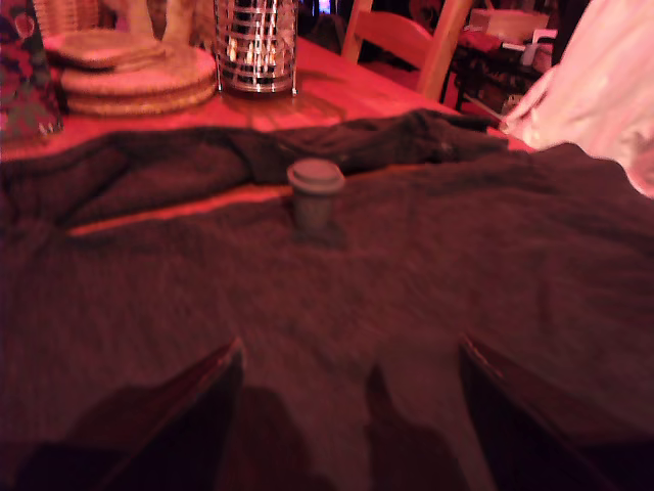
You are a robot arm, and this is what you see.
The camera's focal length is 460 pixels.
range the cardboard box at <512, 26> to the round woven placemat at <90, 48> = 2.148 meters
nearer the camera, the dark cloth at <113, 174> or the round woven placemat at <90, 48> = the dark cloth
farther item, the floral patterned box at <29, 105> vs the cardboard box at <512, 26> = the cardboard box
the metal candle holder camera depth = 0.478 meters
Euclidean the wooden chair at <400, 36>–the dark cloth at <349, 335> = 0.716 meters
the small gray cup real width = 0.030 meters
